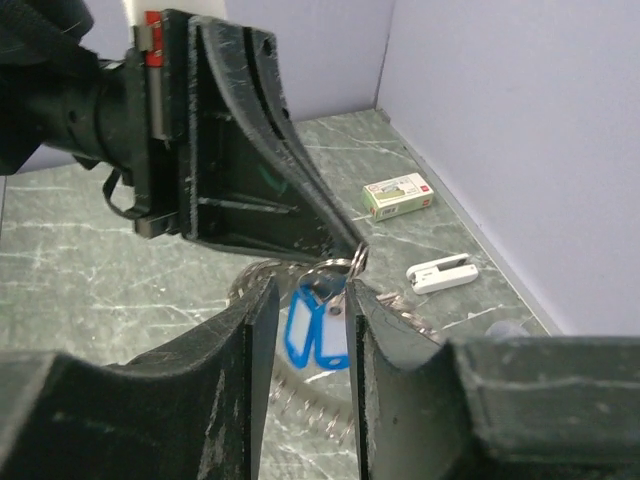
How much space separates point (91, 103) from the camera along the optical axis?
0.188 meters

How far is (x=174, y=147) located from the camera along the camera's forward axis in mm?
179

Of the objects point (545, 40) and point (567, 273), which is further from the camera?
point (567, 273)

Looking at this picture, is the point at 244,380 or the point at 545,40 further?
the point at 545,40

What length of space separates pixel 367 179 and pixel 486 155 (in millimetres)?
208

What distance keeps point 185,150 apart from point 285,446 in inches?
15.28

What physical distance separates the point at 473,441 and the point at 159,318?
1.840 ft

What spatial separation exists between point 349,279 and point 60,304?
0.517 m

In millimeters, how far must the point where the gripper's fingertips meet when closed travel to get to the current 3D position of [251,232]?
60

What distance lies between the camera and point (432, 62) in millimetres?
689

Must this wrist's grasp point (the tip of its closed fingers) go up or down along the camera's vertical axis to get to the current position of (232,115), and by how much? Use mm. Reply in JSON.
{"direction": "up", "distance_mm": 71}

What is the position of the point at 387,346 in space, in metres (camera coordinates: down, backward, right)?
(0.022, -0.079, 0.012)

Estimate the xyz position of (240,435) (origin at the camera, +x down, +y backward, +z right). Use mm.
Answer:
(39, -77, -17)

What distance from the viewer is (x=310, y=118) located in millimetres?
861

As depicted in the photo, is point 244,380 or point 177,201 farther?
point 177,201

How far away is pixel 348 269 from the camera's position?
0.181m

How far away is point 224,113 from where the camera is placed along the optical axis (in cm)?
17.6

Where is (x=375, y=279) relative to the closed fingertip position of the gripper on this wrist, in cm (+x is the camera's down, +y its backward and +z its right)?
(4.7, -44.7, 7.6)

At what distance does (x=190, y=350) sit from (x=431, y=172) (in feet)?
2.419

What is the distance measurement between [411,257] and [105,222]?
49.0 cm

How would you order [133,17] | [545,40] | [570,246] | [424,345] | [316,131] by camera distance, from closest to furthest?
[424,345], [133,17], [545,40], [570,246], [316,131]

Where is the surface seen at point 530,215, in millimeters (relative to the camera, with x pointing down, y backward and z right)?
(-32, -585, 304)

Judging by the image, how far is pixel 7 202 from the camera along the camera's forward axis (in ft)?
2.067

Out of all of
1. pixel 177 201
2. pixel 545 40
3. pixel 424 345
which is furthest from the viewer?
pixel 545 40

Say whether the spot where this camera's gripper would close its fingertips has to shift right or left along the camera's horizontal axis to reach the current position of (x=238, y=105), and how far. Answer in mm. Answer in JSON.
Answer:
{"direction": "left", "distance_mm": 34}

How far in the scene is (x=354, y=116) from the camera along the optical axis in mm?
850

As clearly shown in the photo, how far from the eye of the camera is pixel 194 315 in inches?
21.08
